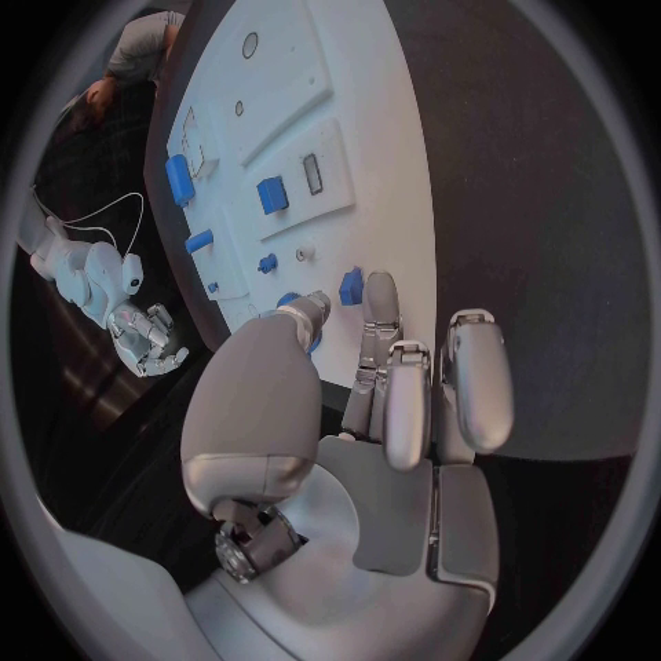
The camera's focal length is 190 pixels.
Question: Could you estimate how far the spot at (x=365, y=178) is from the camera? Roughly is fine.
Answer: 11 cm

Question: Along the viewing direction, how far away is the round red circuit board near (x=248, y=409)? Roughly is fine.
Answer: round red circuit board not visible

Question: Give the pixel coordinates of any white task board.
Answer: (x=393, y=165)

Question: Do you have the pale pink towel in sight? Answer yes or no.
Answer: no

